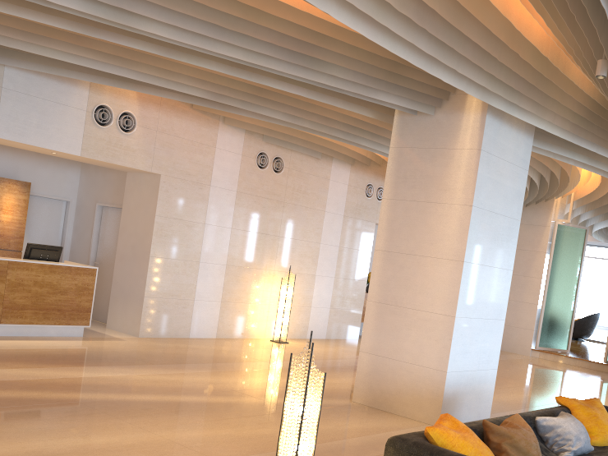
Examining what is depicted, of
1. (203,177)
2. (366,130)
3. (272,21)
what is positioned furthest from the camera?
(203,177)

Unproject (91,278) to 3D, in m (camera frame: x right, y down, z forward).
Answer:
(-3.12, 0.75, 11.01)

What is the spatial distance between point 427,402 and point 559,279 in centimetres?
1078

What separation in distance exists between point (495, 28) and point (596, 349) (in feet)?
53.0

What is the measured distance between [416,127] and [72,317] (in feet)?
18.9

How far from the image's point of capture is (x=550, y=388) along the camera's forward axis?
484 inches

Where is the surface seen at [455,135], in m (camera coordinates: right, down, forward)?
(1.72, -1.05, 8.26)

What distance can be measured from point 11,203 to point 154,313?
2.99m

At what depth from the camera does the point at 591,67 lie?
6.58m

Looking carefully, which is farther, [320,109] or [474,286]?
[320,109]

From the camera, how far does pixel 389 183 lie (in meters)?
8.79

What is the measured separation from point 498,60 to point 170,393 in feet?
15.8

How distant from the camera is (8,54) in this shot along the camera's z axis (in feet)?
31.6

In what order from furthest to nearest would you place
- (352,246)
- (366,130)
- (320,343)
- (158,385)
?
(352,246), (320,343), (366,130), (158,385)

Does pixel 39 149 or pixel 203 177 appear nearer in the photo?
pixel 39 149

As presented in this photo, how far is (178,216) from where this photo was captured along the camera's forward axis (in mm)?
12097

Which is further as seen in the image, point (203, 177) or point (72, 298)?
point (203, 177)

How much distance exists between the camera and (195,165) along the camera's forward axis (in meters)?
12.3

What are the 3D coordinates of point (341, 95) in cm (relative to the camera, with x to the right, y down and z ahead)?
(45, -157, 883)

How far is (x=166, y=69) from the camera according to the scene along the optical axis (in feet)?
30.6

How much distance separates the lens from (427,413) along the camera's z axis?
26.3 feet

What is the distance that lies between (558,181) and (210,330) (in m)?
7.57

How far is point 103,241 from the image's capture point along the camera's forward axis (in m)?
13.2
